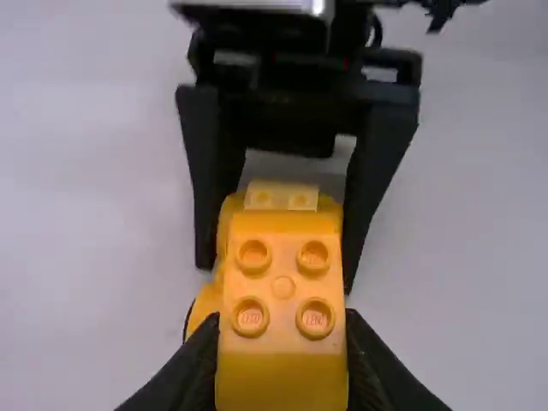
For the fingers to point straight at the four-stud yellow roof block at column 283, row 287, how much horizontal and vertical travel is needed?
Relative to where the gripper currently aims, the four-stud yellow roof block at column 283, row 287 lies 0.0 in right and 0.5 in up.

